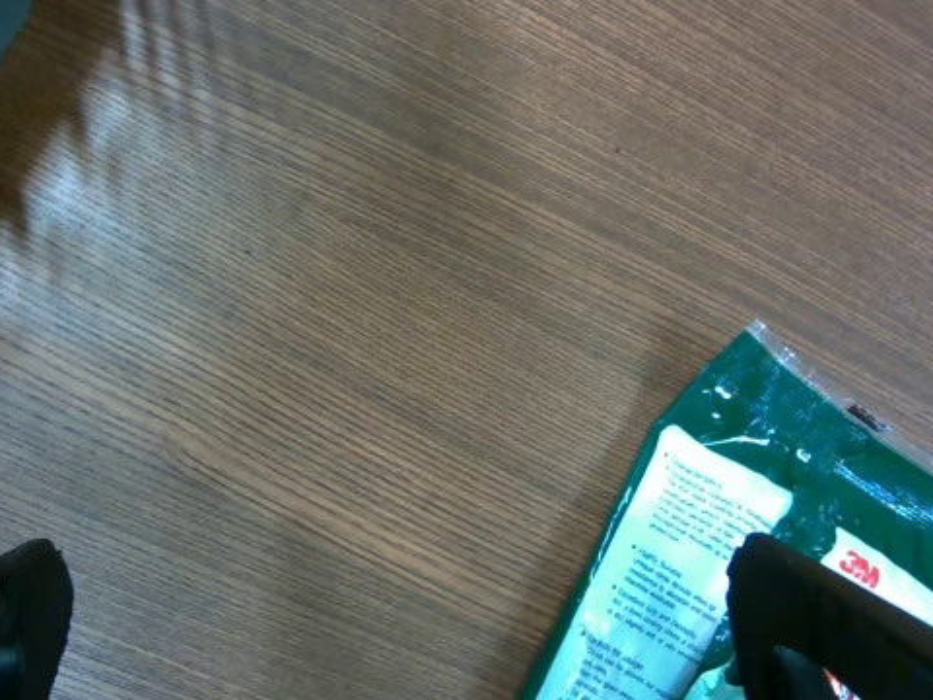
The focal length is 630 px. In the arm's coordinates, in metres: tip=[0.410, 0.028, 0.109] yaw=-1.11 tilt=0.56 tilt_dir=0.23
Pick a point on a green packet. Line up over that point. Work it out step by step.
Green packet: pixel (768, 457)
Where the gripper would land: (345, 480)
Offset right in the image ≈ 0.152 m
Offset up in the image ≈ 0.008 m
Image right, in the arm's axes = (cos(yaw), sin(yaw)) = (cos(-1.11), sin(-1.11)) = (0.445, -0.896)
Image up, in the arm's axes = (-sin(yaw), cos(yaw)) = (0.896, 0.445)
Move = offset right × image right + offset up × image up = 0.152 × (0.445, -0.896) + 0.008 × (0.896, 0.445) = (0.075, -0.133) m
Goal = tip + move = (0.410, 0.028) + (0.075, -0.133) = (0.485, -0.105) m
Length of the move = √(0.075² + (-0.133)²) = 0.153 m
Lined up before the move (within 0.02 m)? 0.153 ≥ 0.02, so no
